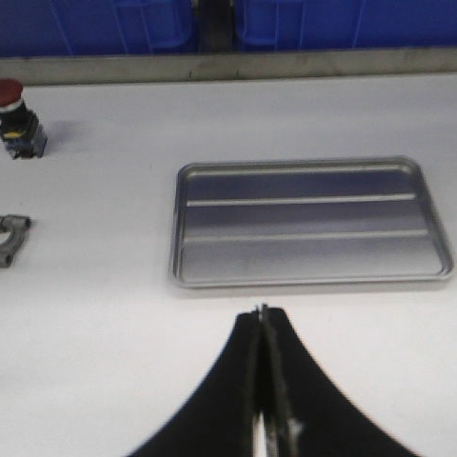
**What is the true length of the grey metal tray at (337, 221), not its size in pixels?**
23.6 centimeters

